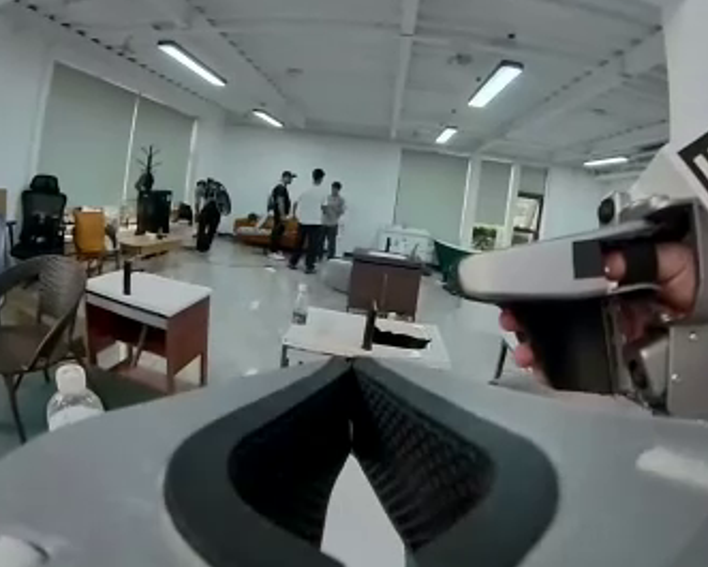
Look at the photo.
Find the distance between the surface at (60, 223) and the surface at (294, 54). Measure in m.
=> 3.37 m
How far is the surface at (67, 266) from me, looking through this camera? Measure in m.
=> 1.14 m
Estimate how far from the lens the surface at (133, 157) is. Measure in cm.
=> 413 cm
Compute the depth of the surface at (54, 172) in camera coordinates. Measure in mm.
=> 2987 mm
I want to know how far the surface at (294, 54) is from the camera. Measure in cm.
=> 296 cm
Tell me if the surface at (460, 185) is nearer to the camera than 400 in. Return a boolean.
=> True
